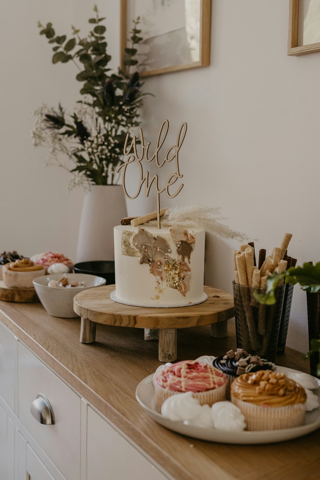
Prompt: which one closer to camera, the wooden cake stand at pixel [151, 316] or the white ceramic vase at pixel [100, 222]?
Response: the wooden cake stand

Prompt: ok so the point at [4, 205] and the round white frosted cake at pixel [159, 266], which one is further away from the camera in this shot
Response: the point at [4, 205]

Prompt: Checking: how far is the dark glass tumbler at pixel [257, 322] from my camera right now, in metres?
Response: roughly 1.064 m

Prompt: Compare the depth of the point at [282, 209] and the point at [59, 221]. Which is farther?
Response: the point at [59, 221]

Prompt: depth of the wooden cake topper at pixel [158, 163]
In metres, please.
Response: roughly 1.200 m

